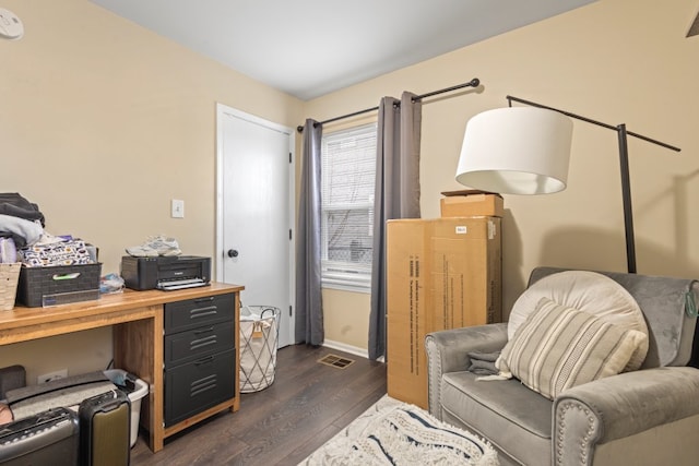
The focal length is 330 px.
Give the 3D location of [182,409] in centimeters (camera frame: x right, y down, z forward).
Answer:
(-89, 94, 175)

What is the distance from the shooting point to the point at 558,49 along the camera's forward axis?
6.79ft

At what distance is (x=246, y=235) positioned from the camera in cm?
284

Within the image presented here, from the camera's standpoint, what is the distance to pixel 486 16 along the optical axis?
208cm

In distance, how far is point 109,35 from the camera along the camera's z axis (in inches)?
79.7

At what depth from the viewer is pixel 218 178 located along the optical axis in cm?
262

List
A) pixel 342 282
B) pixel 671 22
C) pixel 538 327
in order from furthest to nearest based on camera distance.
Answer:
pixel 342 282 > pixel 671 22 > pixel 538 327

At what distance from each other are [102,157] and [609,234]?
3.05m

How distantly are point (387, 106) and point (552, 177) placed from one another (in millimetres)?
1777

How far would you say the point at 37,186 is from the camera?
5.78 ft

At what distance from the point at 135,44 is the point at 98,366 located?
2035 mm

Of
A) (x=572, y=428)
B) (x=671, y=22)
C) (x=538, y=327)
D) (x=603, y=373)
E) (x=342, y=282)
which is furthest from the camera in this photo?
(x=342, y=282)

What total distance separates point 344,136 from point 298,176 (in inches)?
23.4

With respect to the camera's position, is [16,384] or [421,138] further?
[421,138]

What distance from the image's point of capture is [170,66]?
2328mm

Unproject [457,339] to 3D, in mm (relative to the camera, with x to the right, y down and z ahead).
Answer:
(532, 529, 1628)

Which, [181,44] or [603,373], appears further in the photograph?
[181,44]

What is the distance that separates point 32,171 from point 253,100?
1.65 m

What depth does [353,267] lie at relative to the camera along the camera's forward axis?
120 inches

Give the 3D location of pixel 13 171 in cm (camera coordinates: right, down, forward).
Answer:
(-173, -31, 169)

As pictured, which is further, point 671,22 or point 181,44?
point 181,44

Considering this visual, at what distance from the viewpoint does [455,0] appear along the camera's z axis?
1.93 m

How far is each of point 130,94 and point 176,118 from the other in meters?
0.30
